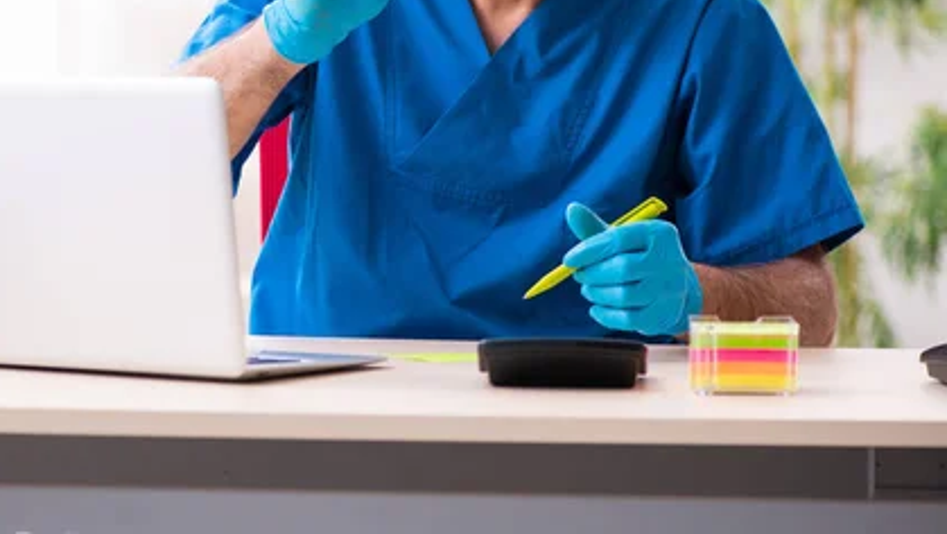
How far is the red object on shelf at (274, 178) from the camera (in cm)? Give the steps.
Endpoints: (269, 128), (266, 235)
True size ≈ 13.0 cm
Size in the image = √((269 − 266)² + (235 − 128)²) = 107 px
Focal length ≈ 3390 px
Depth = focal length × true size / size in the image = 3390 × 13.0 / 107 = 411.9 cm
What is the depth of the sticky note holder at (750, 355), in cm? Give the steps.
Endpoints: (688, 353), (798, 353)
True size ≈ 10.6 cm
Size in the image = 798 − 688 = 110 px
Depth = focal length × true size / size in the image = 3390 × 10.6 / 110 = 326.7 cm
